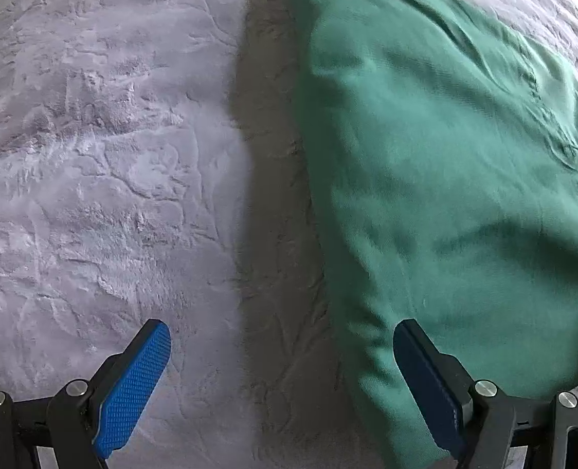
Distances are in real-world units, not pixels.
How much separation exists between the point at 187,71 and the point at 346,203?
15.2 cm

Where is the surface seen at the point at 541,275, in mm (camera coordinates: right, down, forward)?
(133, 22, 126)

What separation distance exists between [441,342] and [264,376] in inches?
3.76

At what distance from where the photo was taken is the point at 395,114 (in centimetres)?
14.5

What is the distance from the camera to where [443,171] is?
5.38 inches

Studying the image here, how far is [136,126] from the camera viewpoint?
185 millimetres

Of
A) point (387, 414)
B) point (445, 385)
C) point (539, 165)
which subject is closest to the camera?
point (445, 385)

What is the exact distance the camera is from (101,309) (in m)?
0.163

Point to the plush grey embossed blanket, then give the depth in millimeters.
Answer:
(83, 173), 176 millimeters

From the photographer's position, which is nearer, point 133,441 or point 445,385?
point 445,385

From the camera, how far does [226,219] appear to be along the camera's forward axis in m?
0.175

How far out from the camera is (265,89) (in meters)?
0.195

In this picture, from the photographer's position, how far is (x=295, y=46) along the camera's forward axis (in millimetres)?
202

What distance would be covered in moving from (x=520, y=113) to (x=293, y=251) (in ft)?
0.558

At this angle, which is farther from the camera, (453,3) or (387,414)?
(453,3)

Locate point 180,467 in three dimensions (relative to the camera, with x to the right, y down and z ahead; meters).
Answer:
(-0.067, 0.148, 0.151)

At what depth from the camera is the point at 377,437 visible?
0.370ft

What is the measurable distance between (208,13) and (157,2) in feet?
0.181
